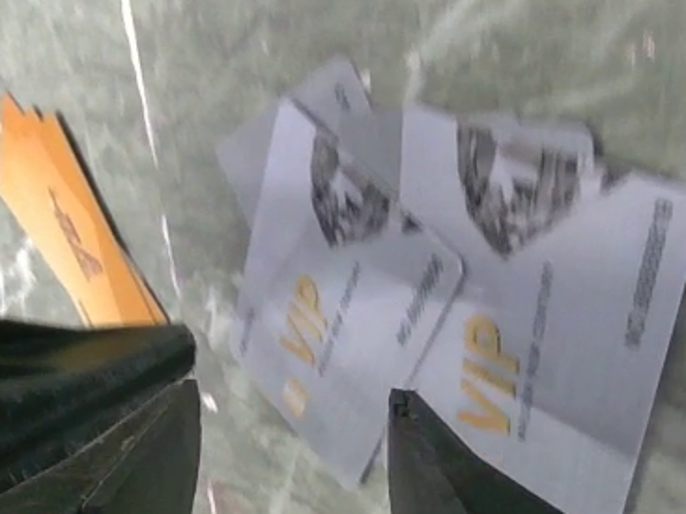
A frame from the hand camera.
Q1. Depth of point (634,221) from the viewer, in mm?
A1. 123

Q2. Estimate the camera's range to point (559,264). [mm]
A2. 135

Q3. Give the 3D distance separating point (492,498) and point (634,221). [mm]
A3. 54

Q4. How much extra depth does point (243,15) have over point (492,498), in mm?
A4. 81

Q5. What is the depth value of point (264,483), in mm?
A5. 243

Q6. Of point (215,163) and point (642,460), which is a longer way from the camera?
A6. point (215,163)

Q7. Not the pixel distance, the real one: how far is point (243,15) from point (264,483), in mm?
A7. 139

